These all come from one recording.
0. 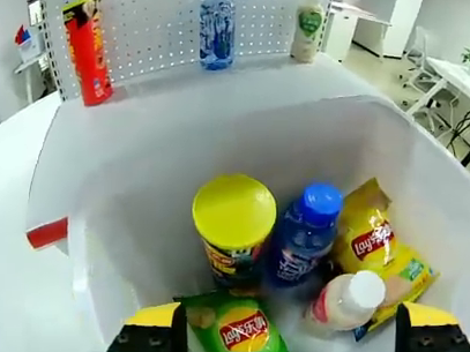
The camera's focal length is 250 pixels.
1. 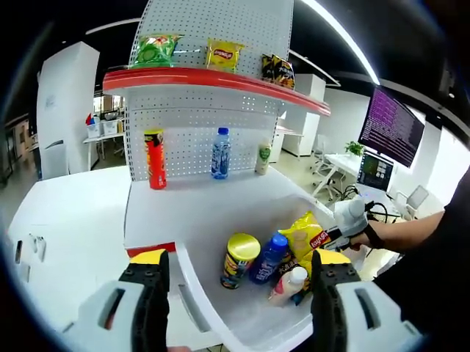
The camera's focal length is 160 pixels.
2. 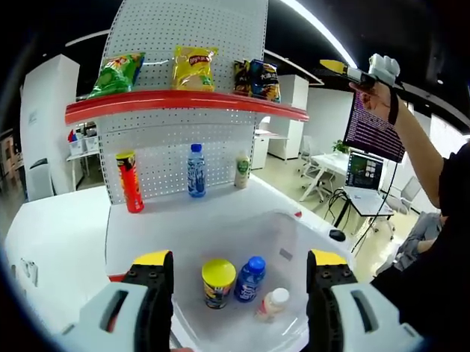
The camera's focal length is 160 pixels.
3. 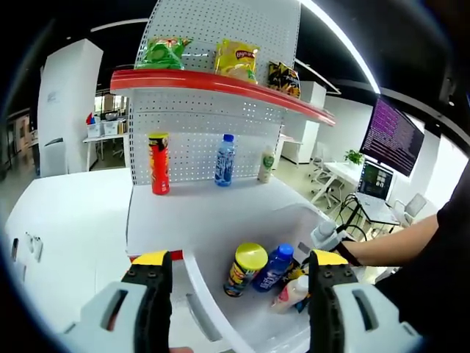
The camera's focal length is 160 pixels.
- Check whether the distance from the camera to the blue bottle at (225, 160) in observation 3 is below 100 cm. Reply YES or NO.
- YES.
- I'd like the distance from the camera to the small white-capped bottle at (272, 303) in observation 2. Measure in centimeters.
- It's roughly 25.5 cm from the lens.
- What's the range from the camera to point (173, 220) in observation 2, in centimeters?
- That's 47.5 cm.
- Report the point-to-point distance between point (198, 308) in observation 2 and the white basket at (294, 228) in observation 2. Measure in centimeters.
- Around 38.3 cm, point to point.
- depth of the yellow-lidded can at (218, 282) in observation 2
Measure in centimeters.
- It's 25.9 cm away.
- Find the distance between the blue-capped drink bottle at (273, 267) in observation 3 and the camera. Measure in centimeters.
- Its depth is about 33.0 cm.
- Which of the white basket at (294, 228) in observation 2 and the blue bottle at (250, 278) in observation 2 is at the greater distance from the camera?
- My answer is the white basket.
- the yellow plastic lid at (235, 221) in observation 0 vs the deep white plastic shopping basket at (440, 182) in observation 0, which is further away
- It would be the deep white plastic shopping basket.
